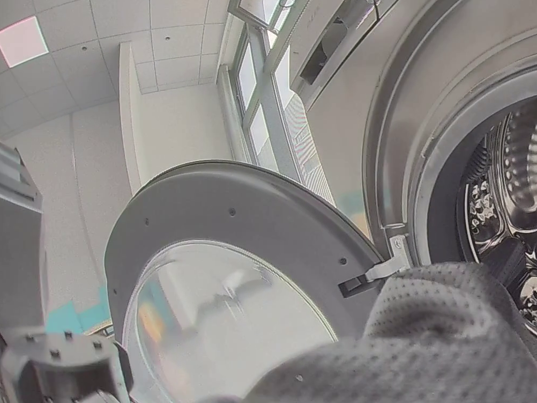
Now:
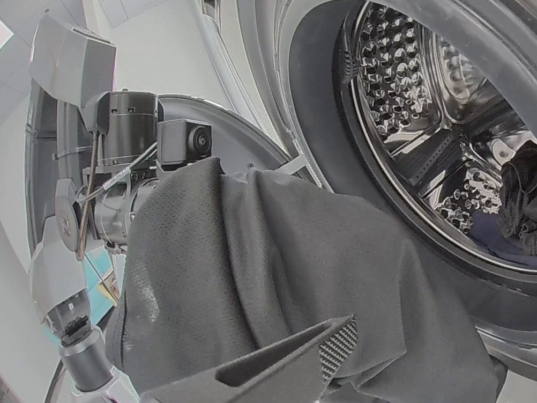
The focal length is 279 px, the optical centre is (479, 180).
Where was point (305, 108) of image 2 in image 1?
[439, 200]
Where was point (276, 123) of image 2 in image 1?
[369, 216]
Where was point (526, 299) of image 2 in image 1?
out of view
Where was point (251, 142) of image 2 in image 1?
[343, 233]
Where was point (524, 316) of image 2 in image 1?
out of view
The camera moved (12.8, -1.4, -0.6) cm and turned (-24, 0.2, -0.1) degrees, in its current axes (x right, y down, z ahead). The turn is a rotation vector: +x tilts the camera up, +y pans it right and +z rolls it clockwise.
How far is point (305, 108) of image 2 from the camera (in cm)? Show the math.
In image 1: (439, 200)
Lens distortion: too large to triangulate
Estimated depth ≈ 23.2 cm
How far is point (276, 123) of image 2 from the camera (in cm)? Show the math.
In image 1: (369, 216)
Lens distortion: too large to triangulate
Estimated depth ≈ 29.7 cm
